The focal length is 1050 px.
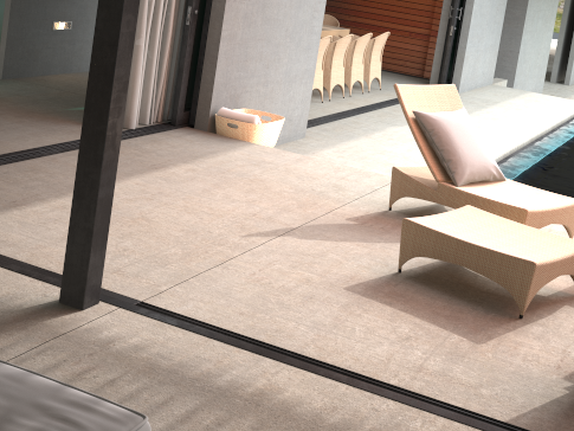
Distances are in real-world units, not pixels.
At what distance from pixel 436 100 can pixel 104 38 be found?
3.47m

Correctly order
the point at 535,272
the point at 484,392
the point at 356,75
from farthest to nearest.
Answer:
the point at 356,75
the point at 535,272
the point at 484,392

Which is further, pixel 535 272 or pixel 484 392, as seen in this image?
pixel 535 272

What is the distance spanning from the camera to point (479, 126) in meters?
13.2

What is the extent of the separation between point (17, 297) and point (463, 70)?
1248cm

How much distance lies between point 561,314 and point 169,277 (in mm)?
1998

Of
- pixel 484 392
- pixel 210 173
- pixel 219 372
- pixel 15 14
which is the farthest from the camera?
pixel 15 14

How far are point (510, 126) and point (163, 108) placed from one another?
639cm

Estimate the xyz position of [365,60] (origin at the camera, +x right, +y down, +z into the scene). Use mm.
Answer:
(1087, -2132, 14405)

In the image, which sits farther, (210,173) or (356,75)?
(356,75)

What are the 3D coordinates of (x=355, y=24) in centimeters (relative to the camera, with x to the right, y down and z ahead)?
(142, -391, 2124)

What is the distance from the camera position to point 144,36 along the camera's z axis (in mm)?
7979

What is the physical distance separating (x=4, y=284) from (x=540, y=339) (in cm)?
246

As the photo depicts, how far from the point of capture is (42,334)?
163 inches

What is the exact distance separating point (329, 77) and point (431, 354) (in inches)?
344

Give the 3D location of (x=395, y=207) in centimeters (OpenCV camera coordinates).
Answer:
(73, -6, 710)

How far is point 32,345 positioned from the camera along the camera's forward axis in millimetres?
4031

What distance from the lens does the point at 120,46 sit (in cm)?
416

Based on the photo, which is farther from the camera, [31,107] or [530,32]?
[530,32]

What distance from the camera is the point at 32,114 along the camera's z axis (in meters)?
8.11

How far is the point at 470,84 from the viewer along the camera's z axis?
1666 cm

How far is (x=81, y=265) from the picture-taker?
4.40 m

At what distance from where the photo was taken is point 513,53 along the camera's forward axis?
19.7m
